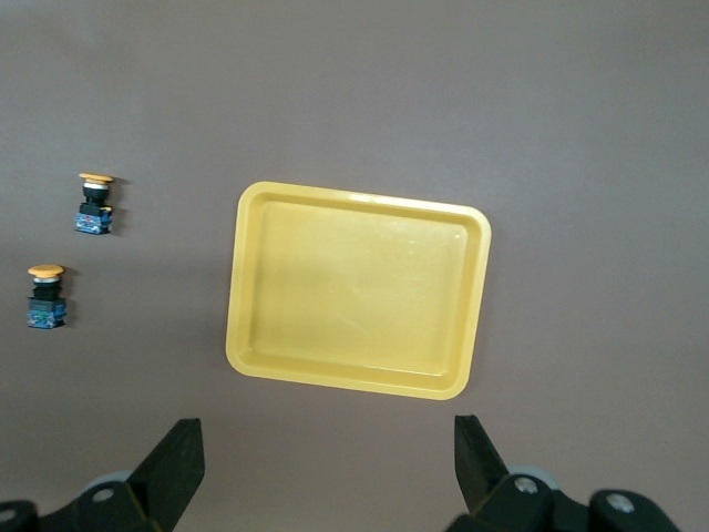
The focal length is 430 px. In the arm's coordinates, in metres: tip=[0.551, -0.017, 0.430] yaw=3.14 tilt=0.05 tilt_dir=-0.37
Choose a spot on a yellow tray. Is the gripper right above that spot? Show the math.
Yellow tray: pixel (358, 287)
Going straight down, the gripper lands at: (360, 280)
Offset right in the image ≈ -0.004 m
Offset up in the image ≈ -0.010 m
Image right, in the arm's axes = (cos(yaw), sin(yaw)) = (cos(3.14), sin(3.14)) = (-1.000, 0.002)
Image up, in the arm's axes = (-sin(yaw), cos(yaw)) = (-0.002, -1.000)
Move = offset right * image right + offset up * image up = -0.004 * (-1.000, 0.002) + (-0.010) * (-0.002, -1.000) = (0.004, 0.010) m
Goal = tip + move = (0.551, -0.017) + (0.004, 0.010) = (0.555, -0.007) m
Distance to move = sqrt(0.004^2 + 0.010^2) = 0.011 m
Lined up (within 0.02 m)? 0.011 < 0.02, so yes
